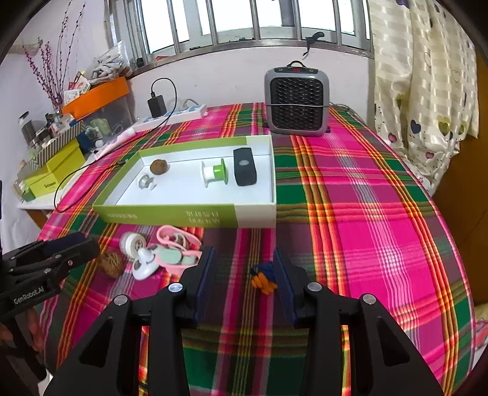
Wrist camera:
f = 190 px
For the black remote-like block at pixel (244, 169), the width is 2.5 centimetres.
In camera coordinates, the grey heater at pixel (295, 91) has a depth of 26.8 centimetres.
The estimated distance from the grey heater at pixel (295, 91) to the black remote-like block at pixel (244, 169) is 17.8 centimetres.
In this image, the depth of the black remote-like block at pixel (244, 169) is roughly 22.5 centimetres.
